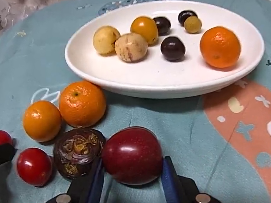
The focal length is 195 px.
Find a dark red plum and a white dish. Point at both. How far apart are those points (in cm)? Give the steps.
Dark red plum: at (132, 155), depth ≈ 11.3 cm
White dish: at (257, 55), depth ≈ 16.5 cm
Difference across the image ≈ 15.4 cm
Depth difference = 16.5 - 11.3 = 5.2 cm
Distance = sqrt(difference across the image^2 + depth difference^2) = sqrt(15.4^2 + 5.2^2) = 16.3 cm
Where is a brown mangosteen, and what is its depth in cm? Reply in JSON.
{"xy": [79, 153], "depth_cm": 13.9}
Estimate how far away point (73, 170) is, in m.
0.134
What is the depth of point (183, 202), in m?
0.076
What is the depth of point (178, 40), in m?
0.209
